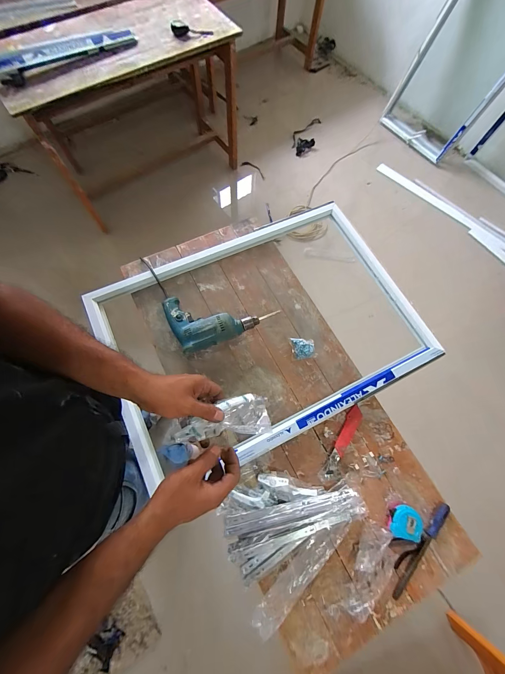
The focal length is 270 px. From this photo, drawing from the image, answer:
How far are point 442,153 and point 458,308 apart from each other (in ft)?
3.398

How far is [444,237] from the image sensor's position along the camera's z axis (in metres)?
1.729

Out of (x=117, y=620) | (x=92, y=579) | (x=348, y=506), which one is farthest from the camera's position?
(x=117, y=620)

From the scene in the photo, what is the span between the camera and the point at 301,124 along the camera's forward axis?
6.995 ft

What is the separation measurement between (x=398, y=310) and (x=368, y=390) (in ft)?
0.857

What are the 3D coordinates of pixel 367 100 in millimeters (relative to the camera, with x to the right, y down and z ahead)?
(839, -1729, 1991)

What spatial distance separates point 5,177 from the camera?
173.4 centimetres

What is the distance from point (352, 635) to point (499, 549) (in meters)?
1.366

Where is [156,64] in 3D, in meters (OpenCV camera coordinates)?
(-0.384, -1.086, 1.085)

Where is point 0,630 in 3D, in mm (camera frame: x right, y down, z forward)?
(-255, 297, 276)

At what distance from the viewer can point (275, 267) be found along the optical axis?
838 mm

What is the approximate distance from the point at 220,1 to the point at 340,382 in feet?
6.863

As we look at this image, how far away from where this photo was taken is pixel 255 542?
59.6 centimetres

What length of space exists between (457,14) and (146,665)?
344.8cm

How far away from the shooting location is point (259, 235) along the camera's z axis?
848 millimetres

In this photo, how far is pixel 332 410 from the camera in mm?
680

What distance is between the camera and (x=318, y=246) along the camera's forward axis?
5.379 ft

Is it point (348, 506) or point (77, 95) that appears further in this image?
point (77, 95)

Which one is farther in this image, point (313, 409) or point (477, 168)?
point (477, 168)

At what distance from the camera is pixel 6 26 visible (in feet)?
3.590

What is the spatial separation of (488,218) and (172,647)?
9.318 ft

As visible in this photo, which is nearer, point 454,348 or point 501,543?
point 501,543

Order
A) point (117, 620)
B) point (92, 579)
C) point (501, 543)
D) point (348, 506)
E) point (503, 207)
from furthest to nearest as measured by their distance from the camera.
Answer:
1. point (503, 207)
2. point (501, 543)
3. point (117, 620)
4. point (348, 506)
5. point (92, 579)
